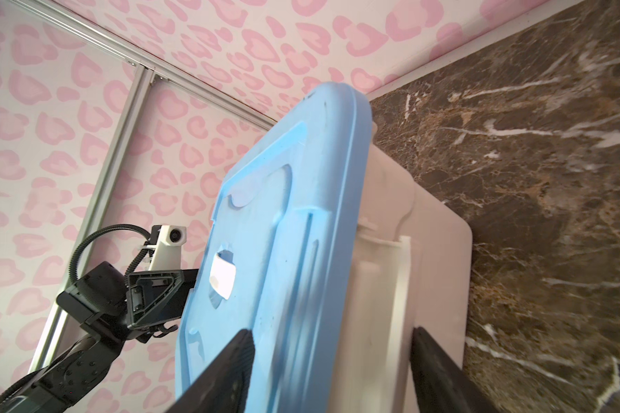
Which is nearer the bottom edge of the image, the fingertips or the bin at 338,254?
the fingertips
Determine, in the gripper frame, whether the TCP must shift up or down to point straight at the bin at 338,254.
up
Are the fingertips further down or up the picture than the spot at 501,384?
up
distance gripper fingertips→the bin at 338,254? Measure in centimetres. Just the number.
3.5
